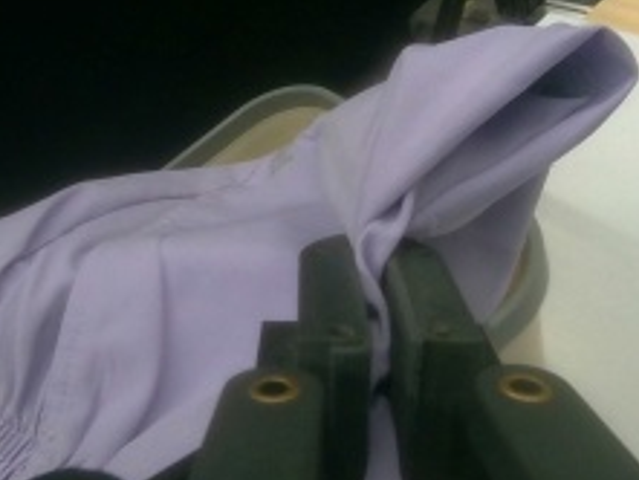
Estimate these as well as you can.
Say whether the point at [65, 267] sits closer to the lens than the point at [368, 403] does.
A) Yes B) No
B

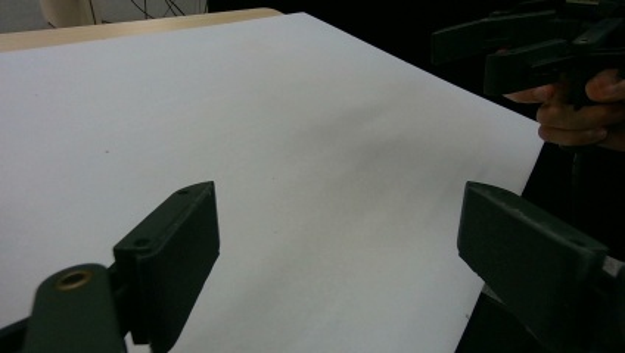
Say whether the point at [525, 191] sits closer to the lens than the point at [453, 38] does.
A) No B) Yes
A

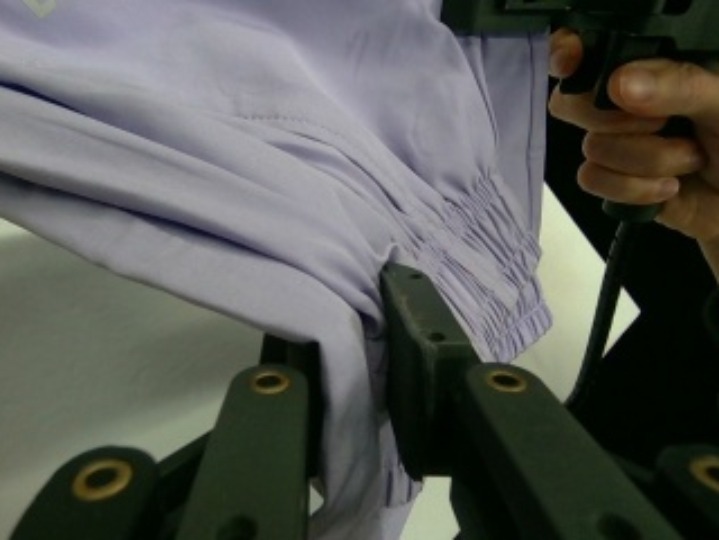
Say whether the point at [466, 403] sits closer to the lens than the point at [437, 250] does.
A) Yes B) No
A

